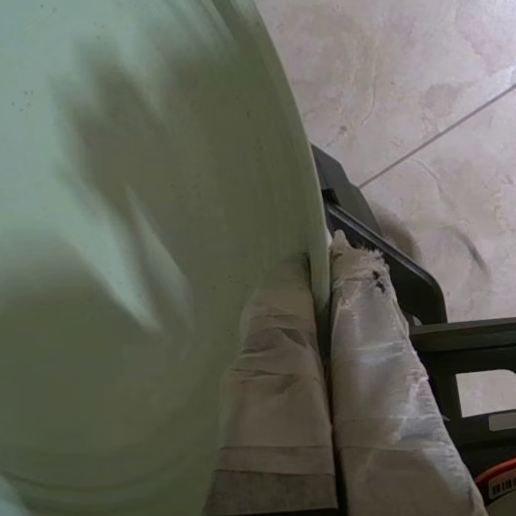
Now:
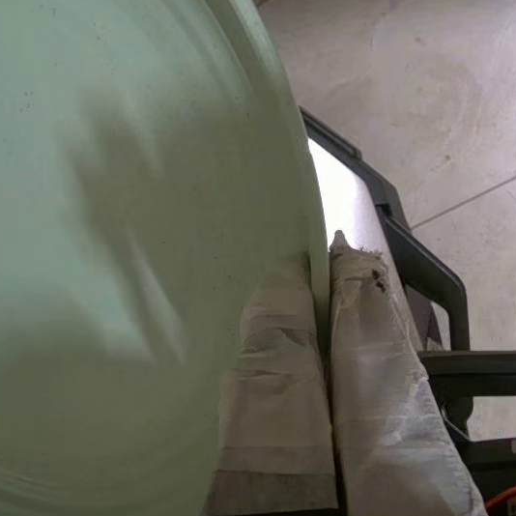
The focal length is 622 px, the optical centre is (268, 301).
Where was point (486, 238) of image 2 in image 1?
[401, 219]
